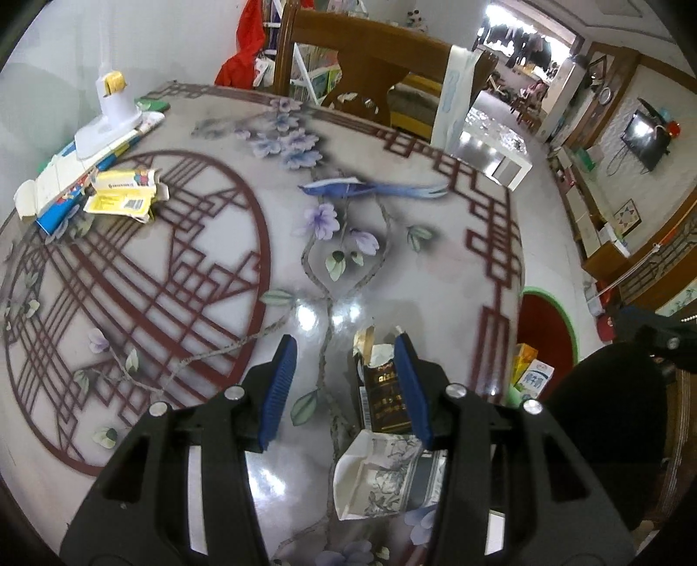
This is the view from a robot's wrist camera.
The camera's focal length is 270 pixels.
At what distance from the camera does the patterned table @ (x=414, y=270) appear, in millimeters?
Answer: 268 mm
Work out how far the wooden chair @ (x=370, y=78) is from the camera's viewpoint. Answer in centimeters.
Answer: 40.6 cm
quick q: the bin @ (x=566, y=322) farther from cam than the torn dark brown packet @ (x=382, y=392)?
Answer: Yes
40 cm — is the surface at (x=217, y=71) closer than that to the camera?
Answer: No
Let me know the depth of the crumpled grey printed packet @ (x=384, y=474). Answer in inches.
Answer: 5.7 in
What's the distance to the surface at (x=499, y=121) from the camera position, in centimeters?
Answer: 291.4 cm
